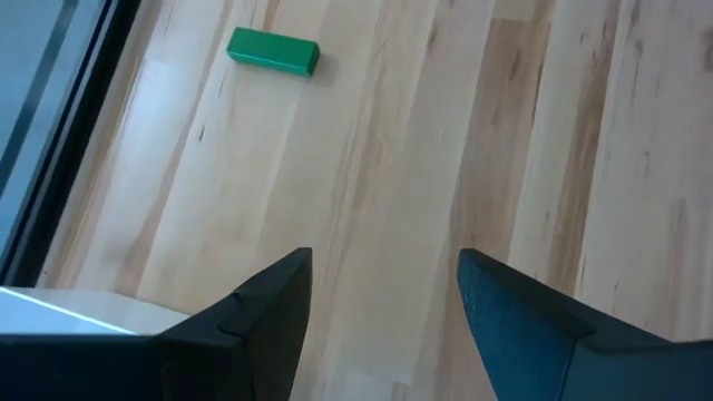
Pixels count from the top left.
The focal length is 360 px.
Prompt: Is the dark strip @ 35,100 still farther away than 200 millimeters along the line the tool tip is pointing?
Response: yep

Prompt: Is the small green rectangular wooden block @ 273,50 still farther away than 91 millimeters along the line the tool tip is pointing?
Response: yep

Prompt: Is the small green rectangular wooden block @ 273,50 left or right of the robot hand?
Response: left

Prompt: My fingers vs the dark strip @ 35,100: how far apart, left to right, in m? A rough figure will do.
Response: left 0.31

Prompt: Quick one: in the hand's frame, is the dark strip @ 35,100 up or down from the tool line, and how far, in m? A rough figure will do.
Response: up 0.03

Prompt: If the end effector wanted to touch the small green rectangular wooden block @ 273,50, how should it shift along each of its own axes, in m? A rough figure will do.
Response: left 0.08, up 0.07, forward 0.22

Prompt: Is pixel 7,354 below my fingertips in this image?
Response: yep

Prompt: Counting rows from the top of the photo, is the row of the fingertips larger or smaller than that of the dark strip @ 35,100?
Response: larger

